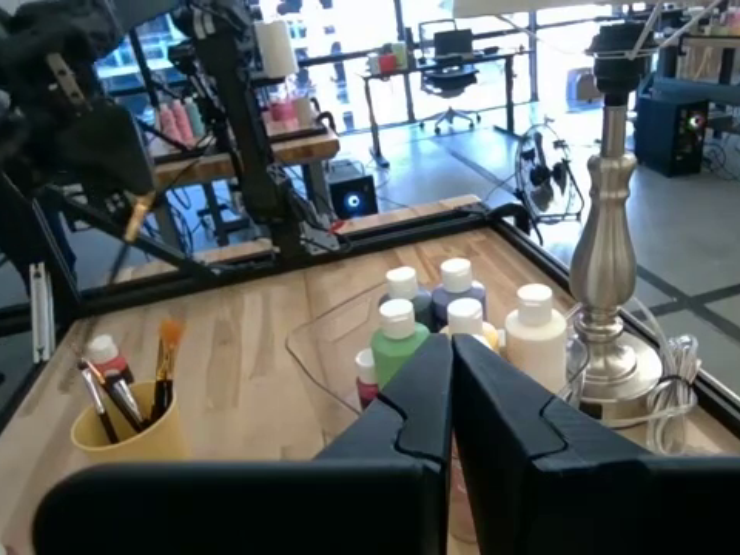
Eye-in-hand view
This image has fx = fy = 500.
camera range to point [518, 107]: 461.4 cm
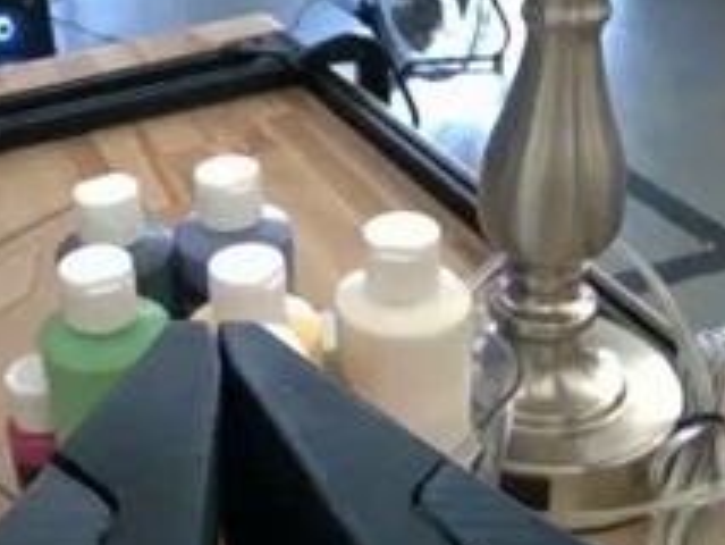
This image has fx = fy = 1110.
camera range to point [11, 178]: 80.7 cm
